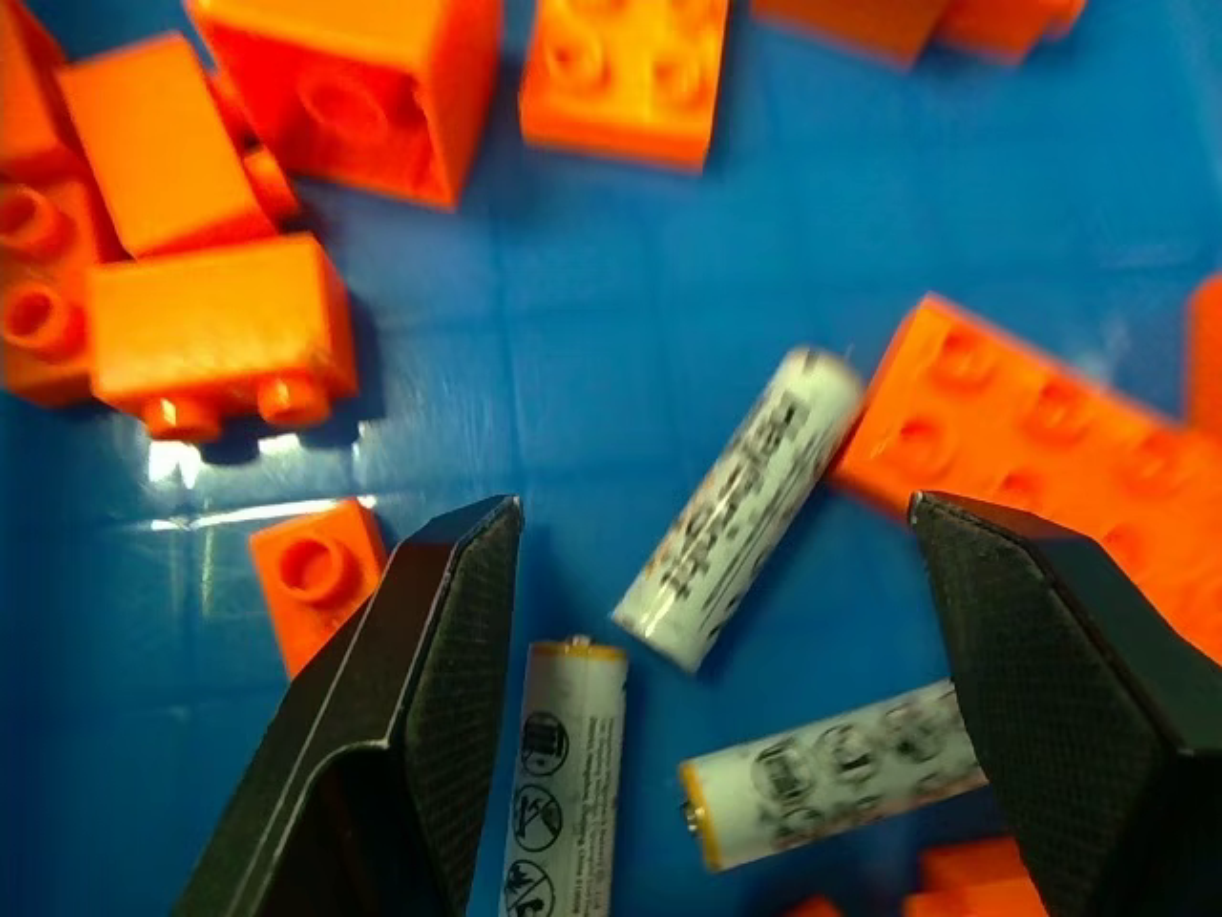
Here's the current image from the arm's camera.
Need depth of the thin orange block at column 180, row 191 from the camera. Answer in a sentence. The depth of the thin orange block at column 180, row 191 is 10 centimetres.
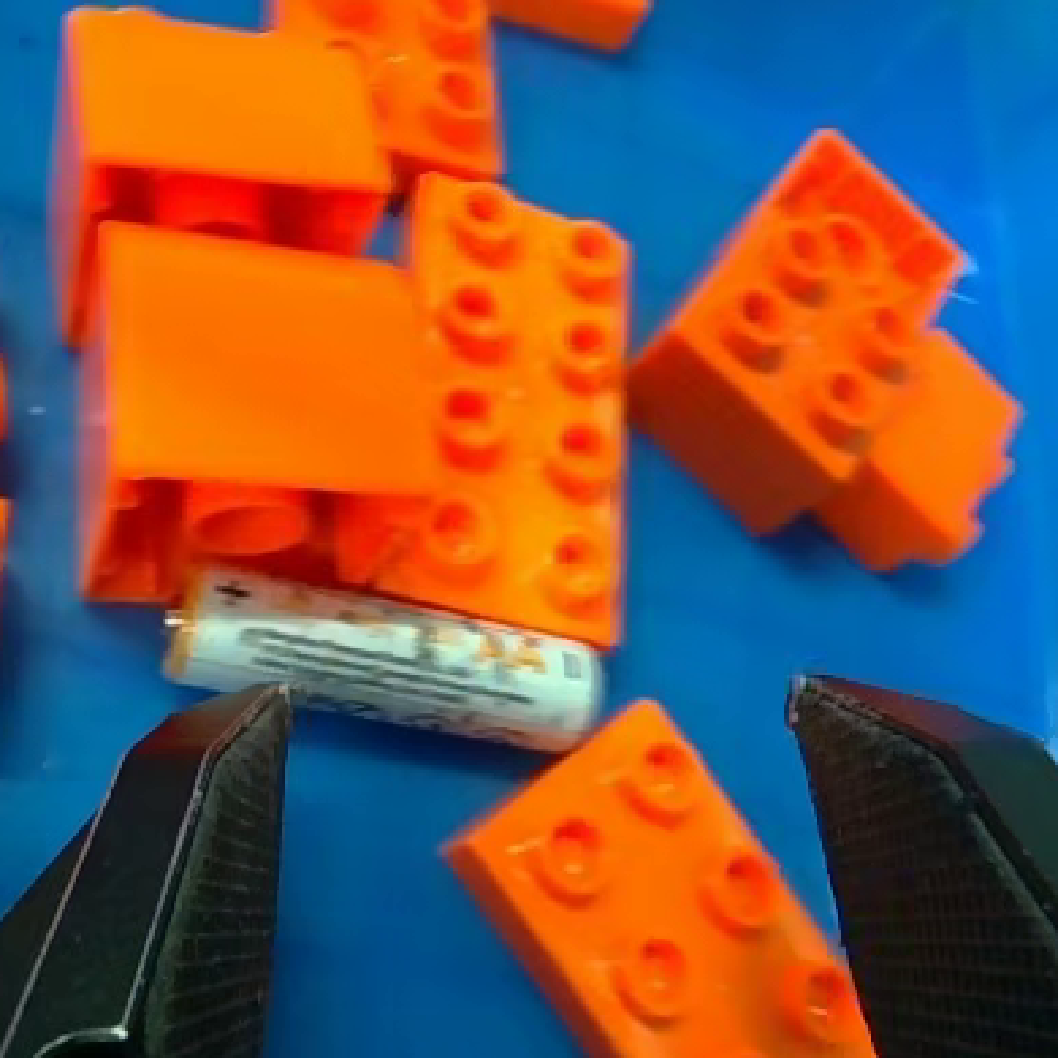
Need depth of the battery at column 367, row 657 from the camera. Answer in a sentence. The depth of the battery at column 367, row 657 is 12 centimetres.
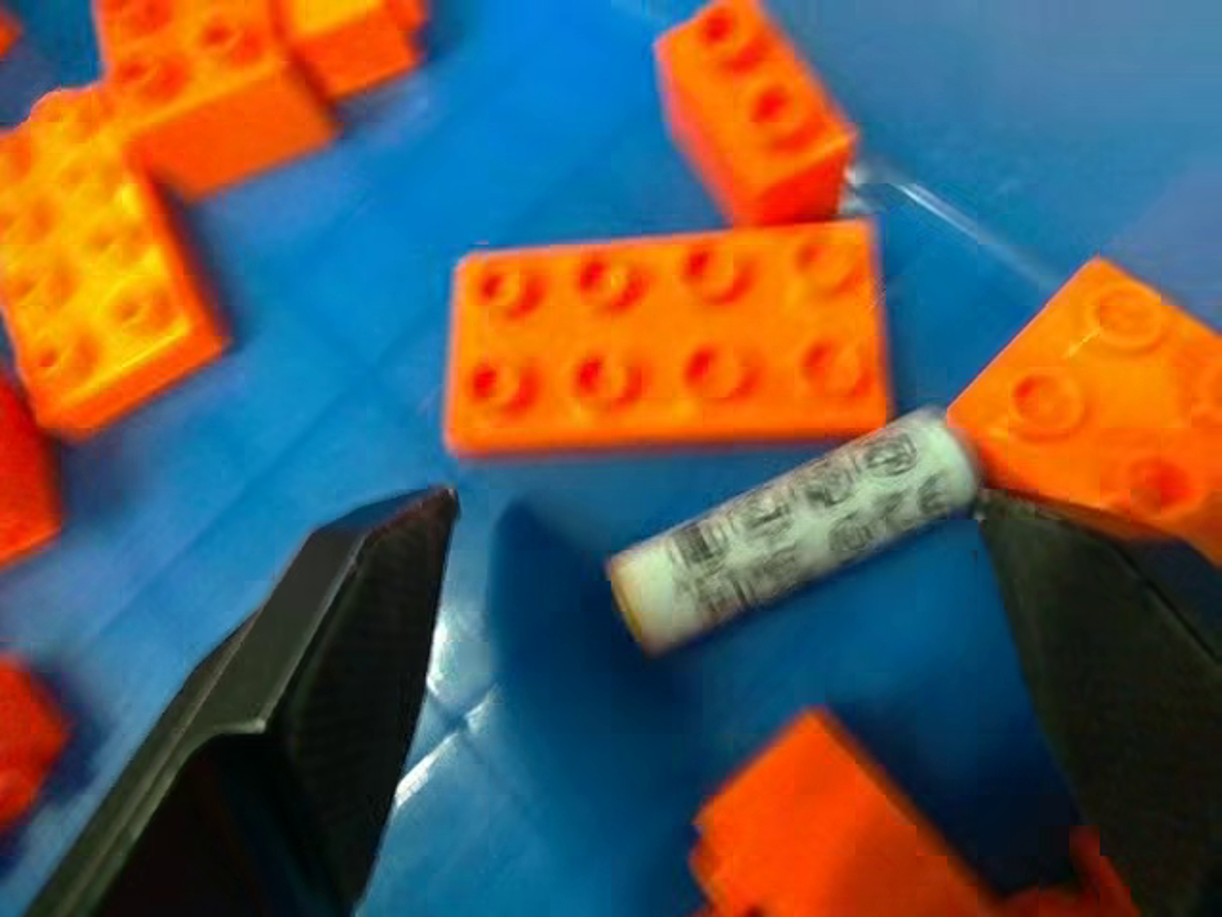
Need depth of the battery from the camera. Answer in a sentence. The depth of the battery is 10 centimetres.
